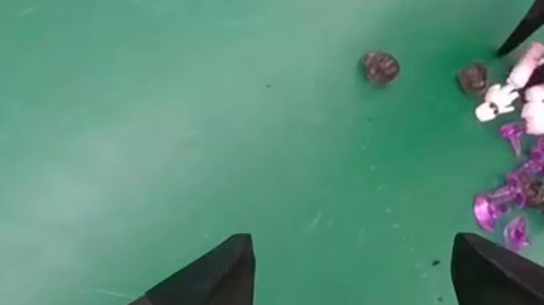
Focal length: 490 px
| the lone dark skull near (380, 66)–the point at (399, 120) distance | 3.6 cm. |
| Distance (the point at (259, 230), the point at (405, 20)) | 17.4 cm. |
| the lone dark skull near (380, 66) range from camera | 29.2 cm. |
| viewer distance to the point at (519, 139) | 32.5 cm. |
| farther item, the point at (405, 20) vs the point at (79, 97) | The point at (405, 20). |
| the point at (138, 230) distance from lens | 24.2 cm. |
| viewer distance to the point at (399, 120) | 30.1 cm. |
